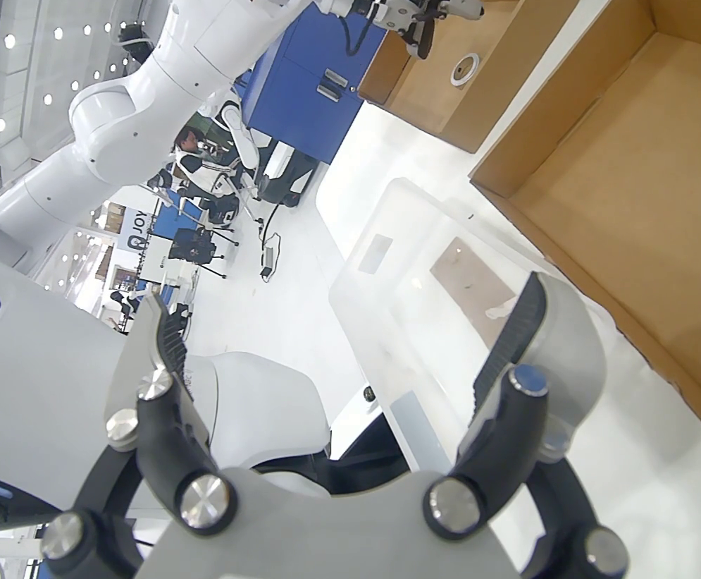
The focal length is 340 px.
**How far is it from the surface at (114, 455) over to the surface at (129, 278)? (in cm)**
It's about 492.5cm.

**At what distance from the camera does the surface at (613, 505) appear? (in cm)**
It's roughly 26.0cm from the lens.

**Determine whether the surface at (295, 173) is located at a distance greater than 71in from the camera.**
yes

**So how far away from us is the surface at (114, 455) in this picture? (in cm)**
7.6cm or so.

